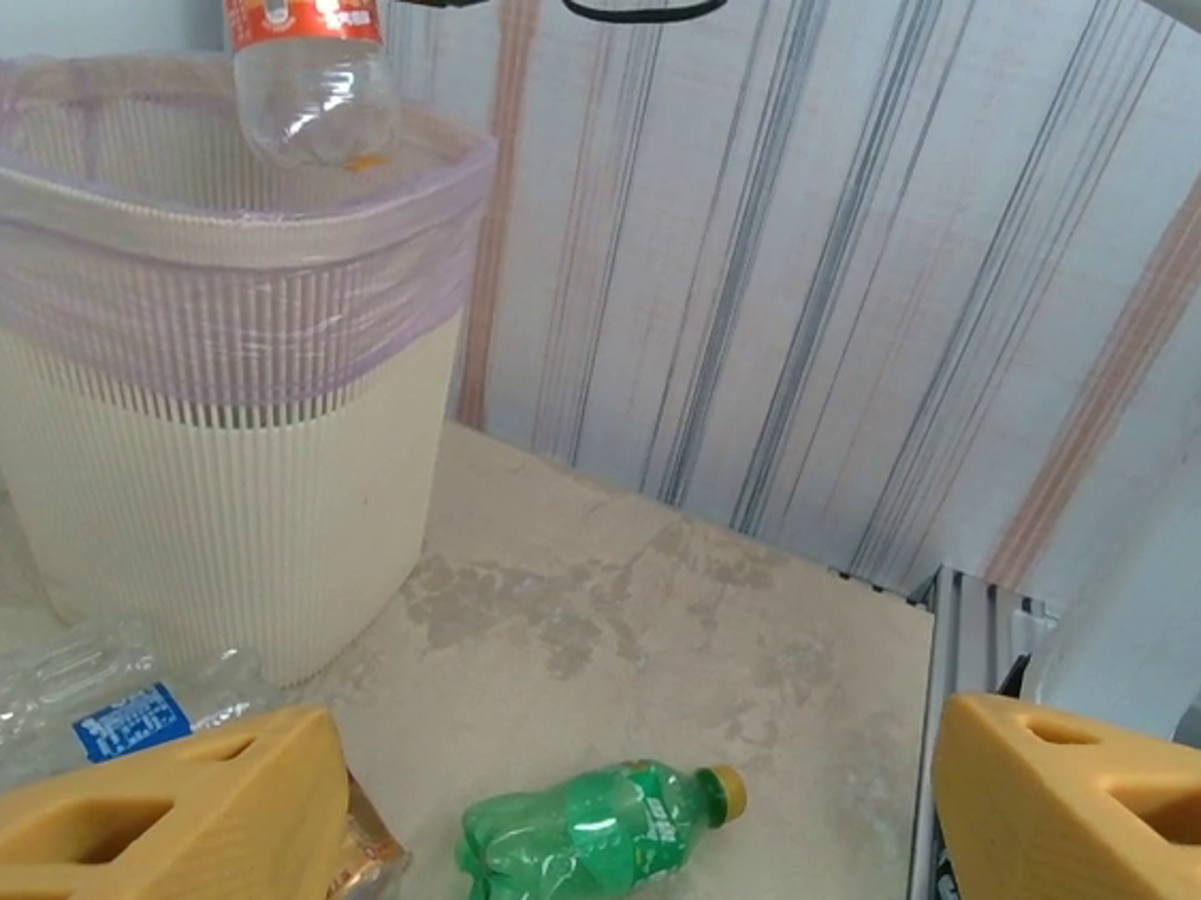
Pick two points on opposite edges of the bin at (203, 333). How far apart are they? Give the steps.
Real span ~ 33.0 cm
Opposite edges: (127, 614), (230, 75)
Apparent span = sqrt((230 - 127)**2 + (614 - 75)**2) = 549 px
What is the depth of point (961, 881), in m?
0.089
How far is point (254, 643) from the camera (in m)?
0.453
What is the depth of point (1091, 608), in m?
0.358
